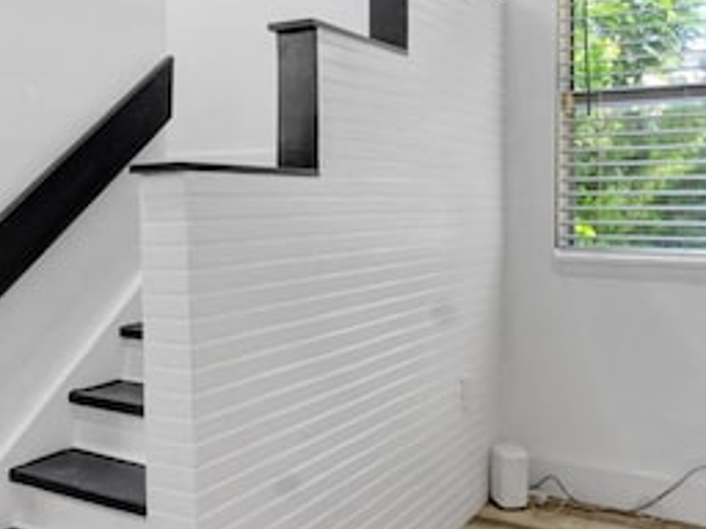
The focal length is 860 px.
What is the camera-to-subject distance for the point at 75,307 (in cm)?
274

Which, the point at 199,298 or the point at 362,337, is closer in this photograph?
the point at 199,298

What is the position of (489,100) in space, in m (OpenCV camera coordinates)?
(0.48, -0.60, 3.11)

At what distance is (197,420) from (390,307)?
0.91m

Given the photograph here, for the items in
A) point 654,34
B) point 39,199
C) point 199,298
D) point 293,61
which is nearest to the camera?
point 199,298

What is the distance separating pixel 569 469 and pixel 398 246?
4.13ft

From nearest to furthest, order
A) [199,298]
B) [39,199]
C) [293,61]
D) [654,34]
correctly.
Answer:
[199,298]
[293,61]
[39,199]
[654,34]

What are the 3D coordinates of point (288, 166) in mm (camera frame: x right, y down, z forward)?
(-167, -248, 2131)

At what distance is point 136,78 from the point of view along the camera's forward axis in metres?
3.00

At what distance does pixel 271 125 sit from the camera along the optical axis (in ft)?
12.0

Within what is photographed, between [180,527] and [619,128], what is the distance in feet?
6.98

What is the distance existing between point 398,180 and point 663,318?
3.79ft

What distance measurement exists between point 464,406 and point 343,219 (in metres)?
1.06

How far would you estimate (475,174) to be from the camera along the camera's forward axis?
9.95ft

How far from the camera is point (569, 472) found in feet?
10.6

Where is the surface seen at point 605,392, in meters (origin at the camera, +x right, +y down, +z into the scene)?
(0.89, 0.45, 3.16)

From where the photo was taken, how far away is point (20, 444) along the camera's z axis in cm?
252

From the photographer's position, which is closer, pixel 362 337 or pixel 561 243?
pixel 362 337

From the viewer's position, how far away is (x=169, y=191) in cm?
167

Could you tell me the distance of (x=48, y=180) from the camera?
258cm

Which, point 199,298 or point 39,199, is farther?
point 39,199

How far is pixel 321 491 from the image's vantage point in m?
2.15

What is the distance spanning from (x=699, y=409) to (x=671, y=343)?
234 millimetres
